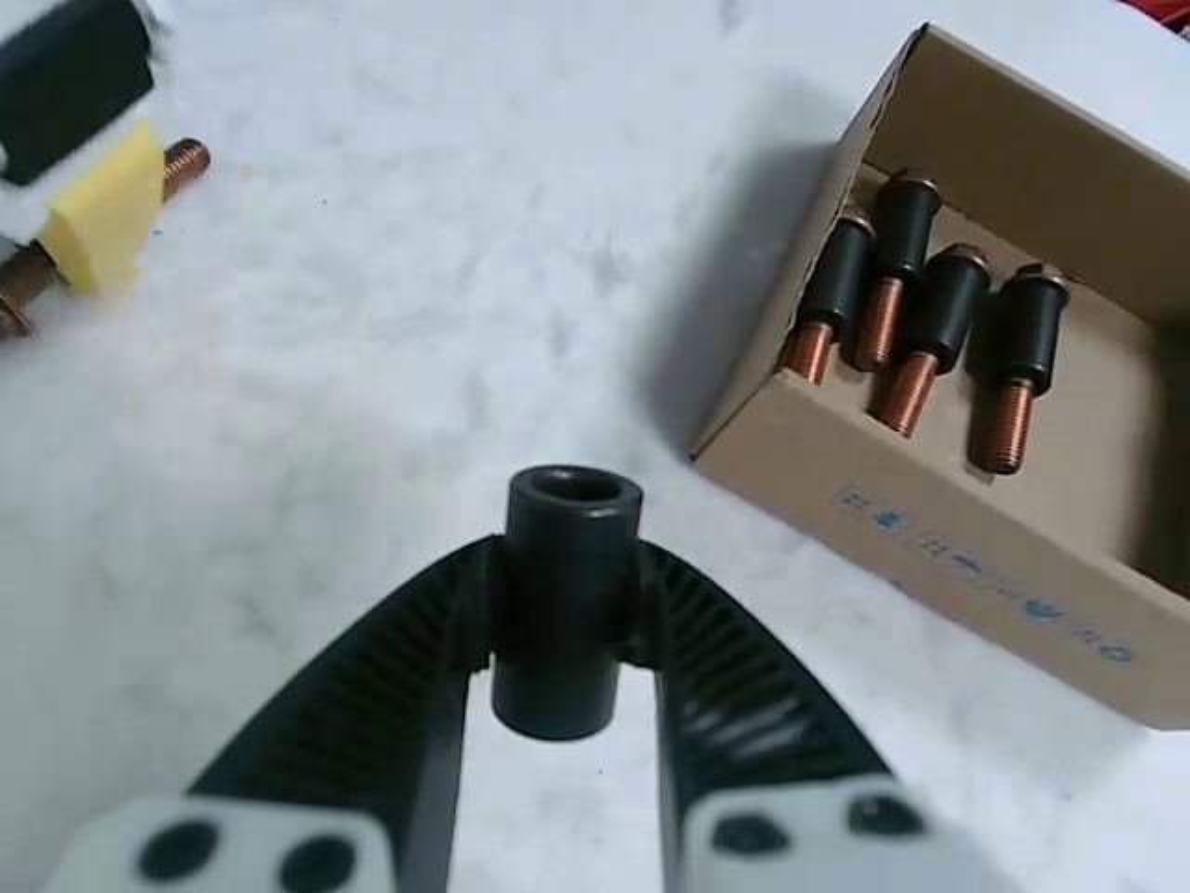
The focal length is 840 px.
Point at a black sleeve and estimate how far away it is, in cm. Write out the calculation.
Position in the image: (569, 596)
Endpoints: (504, 600), (635, 607)
Size in the image = sqrt((635 - 504)**2 + (607 - 600)**2) = 131 px
True size ~ 2.0 cm
Depth = focal length * true size / size in the image = 840 * 2.0 / 131 = 12.8 cm
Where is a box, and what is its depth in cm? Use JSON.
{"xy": [874, 477], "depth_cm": 19.0}
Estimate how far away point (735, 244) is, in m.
0.271
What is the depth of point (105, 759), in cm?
17.6
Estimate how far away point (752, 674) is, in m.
0.102
